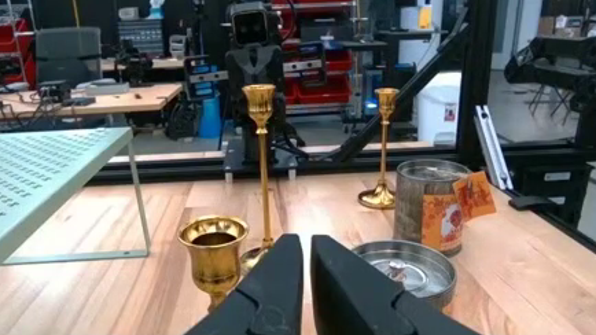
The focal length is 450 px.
Q1. Along the viewing direction, how far away is the point at 339,3? A rough figure will do.
A1. 4.2 m

Q2. Along the viewing direction, how far away is the point at 175,218? A rough figure will do.
A2. 0.6 m

Q3. Along the viewing direction, how far away is the point at 462,110? A rough figure will do.
A3. 0.8 m

Q4. Along the viewing direction, how far away is the point at 210,29? A rough figure will do.
A4. 4.5 m

Q5. Along the viewing direction, how far away is the point at 205,45? A rough figure will do.
A5. 4.5 m

Q6. Along the viewing direction, how far away is the point at 378,11? A rough figure will do.
A6. 4.1 m

